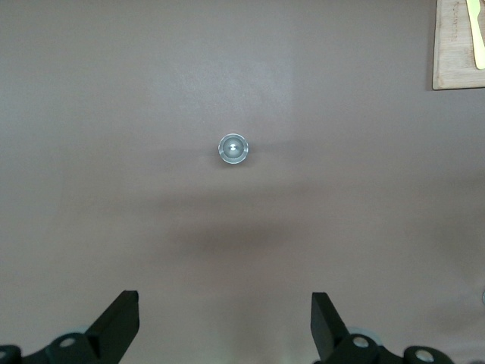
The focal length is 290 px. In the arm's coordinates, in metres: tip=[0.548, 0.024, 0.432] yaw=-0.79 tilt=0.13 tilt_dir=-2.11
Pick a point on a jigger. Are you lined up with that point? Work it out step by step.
Jigger: pixel (233, 149)
Where the gripper would land: (232, 169)
Offset right in the image ≈ 0.003 m
Offset up in the image ≈ 0.050 m
Image right, in the arm's axes = (cos(yaw), sin(yaw)) = (cos(-0.79), sin(-0.79)) = (0.704, -0.710)
Image up, in the arm's axes = (-sin(yaw), cos(yaw)) = (0.710, 0.704)
Move = offset right × image right + offset up × image up = 0.003 × (0.704, -0.710) + 0.050 × (0.710, 0.704) = (0.038, 0.033) m
Goal = tip + move = (0.548, 0.024) + (0.038, 0.033) = (0.586, 0.057) m
Distance to move = √(0.038² + 0.033²) = 0.050 m
Lined up (within 0.02 m)? 0.050 ≥ 0.02, so no
